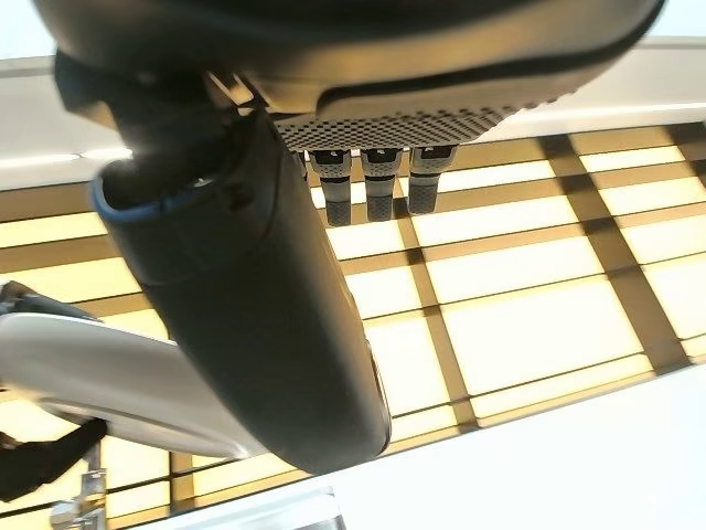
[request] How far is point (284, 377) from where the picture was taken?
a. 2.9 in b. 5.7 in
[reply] a.
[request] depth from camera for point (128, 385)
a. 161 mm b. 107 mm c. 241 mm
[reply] c.
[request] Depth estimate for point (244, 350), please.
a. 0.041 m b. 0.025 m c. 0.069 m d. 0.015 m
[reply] c.
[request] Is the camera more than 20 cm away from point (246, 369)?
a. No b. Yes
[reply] a.
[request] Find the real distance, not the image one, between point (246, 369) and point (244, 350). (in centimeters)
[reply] 0.5 cm
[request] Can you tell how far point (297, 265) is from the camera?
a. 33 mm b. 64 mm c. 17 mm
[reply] b.
